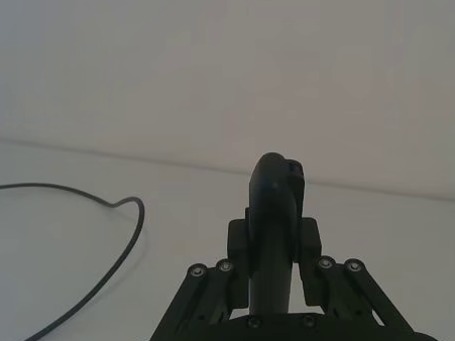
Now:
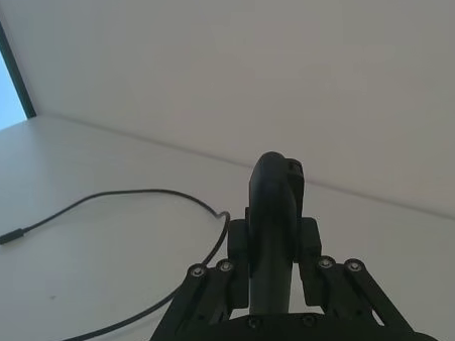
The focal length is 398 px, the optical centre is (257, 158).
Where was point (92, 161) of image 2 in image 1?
out of view
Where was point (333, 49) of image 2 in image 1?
[225, 22]
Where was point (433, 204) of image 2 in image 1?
[327, 175]
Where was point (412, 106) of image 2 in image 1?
[304, 77]
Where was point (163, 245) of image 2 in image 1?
[39, 240]
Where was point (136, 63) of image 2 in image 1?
out of view
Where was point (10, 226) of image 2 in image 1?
out of view
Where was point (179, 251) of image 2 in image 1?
[60, 244]
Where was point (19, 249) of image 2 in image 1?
out of view
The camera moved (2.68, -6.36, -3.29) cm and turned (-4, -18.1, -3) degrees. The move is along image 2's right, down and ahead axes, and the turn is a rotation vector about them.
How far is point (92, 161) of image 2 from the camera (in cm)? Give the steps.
Same point in image 1: out of view, so can't triangulate
Depth by eye ≈ 72.0 cm
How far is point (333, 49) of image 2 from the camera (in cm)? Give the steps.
Same point in image 1: (225, 22)
Lens distortion: small
With the camera's turn undone = (225, 22) rotated by (4, 18.1, 3) degrees = (362, -13)
Disparity in y = -13 - 49 = -62 px
Pixels from centre = -13 - 158 = -171 px
Depth = (focal length · move down - pixels from centre · move ahead) / disparity = (398 · (-6.36) - (-171) · (-3.29)) / (-62) = (-2531.28 - 562.59) / (-62) = -3093.87 / (-62) = 49.9 cm
